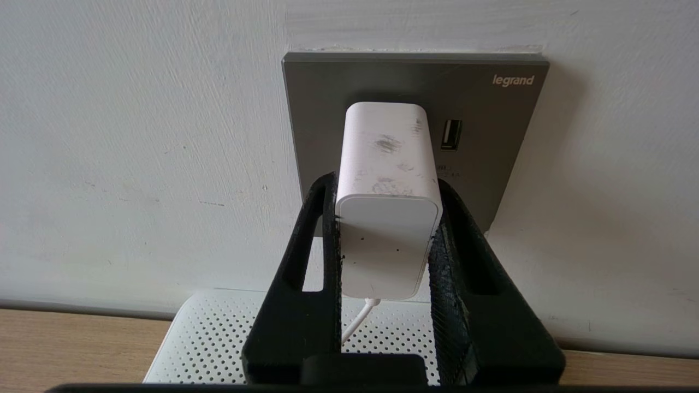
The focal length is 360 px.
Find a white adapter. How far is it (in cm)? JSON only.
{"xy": [389, 201], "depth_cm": 9.9}
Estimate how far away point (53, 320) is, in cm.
27.5
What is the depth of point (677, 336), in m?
0.226
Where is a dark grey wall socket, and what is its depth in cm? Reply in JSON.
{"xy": [474, 90], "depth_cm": 12.0}
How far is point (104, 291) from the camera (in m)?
0.265
